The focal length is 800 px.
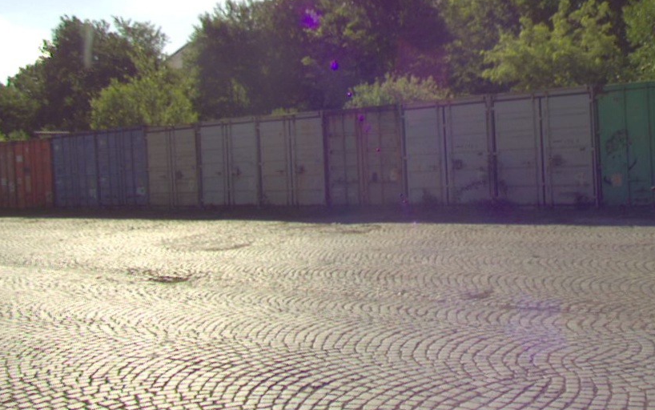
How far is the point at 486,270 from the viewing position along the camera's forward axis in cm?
1026

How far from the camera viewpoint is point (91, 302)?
9.35 m

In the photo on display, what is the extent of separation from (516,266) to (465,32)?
107ft

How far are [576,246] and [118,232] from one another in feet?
39.2

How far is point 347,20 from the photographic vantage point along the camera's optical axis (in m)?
40.3

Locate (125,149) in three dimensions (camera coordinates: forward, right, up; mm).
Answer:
(26076, -6436, 1760)

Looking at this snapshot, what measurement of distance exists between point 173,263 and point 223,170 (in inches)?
393

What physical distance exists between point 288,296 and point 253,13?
42.6 metres

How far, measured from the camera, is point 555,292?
27.8 feet

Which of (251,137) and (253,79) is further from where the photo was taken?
(253,79)

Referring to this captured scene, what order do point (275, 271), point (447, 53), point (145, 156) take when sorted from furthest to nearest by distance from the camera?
point (447, 53)
point (145, 156)
point (275, 271)

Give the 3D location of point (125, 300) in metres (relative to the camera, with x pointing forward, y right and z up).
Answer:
(9.91, -2.42, -1.11)

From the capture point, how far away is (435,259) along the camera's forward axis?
449 inches

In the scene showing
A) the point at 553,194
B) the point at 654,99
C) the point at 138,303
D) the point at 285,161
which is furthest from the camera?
the point at 285,161

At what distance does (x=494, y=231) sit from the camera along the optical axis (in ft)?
47.0

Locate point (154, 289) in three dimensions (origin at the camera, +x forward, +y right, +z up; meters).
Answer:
(10.76, -2.25, -1.07)

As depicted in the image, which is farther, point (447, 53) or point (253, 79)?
point (253, 79)

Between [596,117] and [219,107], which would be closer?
[596,117]

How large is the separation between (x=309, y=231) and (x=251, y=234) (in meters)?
1.21

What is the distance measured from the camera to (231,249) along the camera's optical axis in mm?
15125

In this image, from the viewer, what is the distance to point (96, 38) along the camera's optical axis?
211 feet

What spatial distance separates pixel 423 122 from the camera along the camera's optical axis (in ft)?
61.5

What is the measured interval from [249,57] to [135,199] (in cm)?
2701
